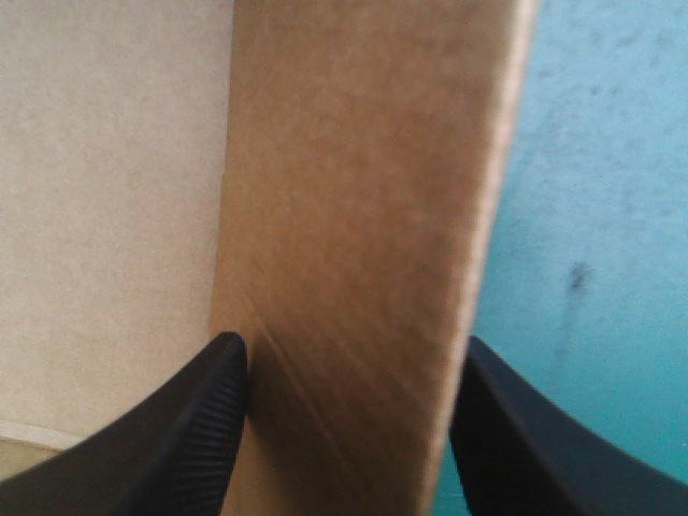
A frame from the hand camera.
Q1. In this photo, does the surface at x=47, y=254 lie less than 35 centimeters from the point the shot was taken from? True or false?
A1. true

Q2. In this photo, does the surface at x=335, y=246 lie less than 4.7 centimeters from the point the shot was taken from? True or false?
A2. false

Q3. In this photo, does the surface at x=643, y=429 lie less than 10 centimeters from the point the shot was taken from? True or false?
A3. false

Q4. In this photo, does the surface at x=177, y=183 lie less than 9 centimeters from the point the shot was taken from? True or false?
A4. false

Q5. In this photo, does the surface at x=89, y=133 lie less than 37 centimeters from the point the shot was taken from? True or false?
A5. true

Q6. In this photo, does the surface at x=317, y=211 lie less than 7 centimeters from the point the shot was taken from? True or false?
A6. false

